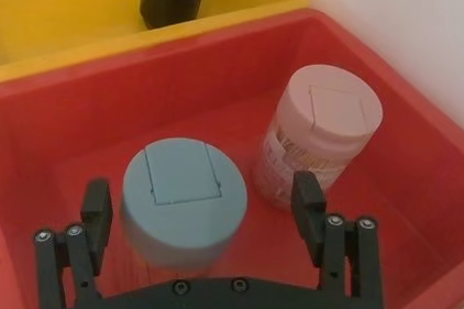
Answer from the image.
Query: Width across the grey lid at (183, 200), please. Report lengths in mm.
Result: 48 mm.
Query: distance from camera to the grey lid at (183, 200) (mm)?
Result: 166 mm.
